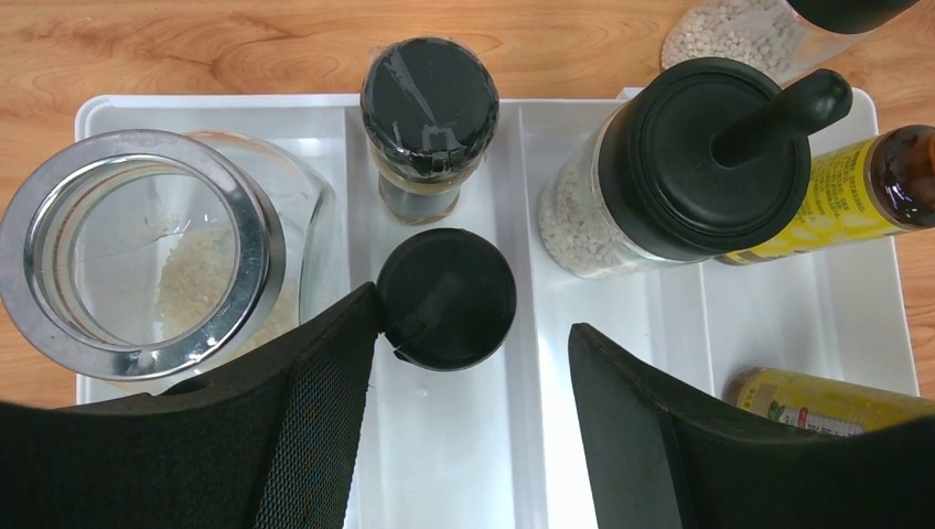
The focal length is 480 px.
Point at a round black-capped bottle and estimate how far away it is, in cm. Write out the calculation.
Pixel: (430, 99)
Opposite edges: (370, 142), (497, 112)
Size in the image = √((497 - 370)² + (142 - 112)²) = 130 px
Actual size ≈ 3.8 cm
Depth = focal length · actual size / size in the image = 480 · 3.8 / 130 = 14.0 cm
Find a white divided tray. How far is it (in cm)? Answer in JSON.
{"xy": [472, 456], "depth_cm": 23.5}
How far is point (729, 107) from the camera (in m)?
0.145
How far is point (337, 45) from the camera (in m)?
0.249
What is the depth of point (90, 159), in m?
0.126
